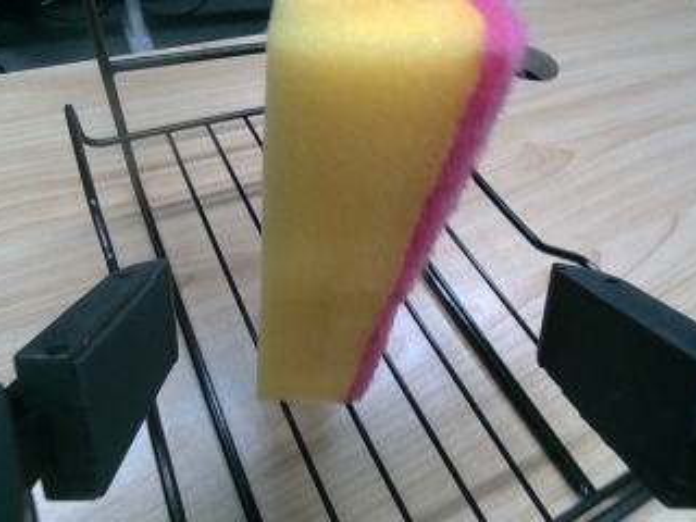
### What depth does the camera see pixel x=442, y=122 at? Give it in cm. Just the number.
6.0

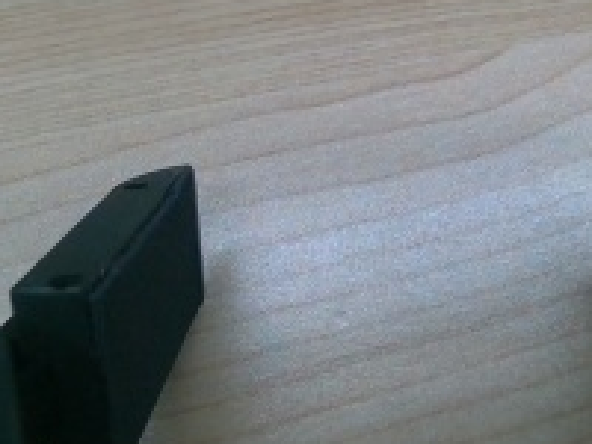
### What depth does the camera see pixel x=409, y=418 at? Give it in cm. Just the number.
9.8

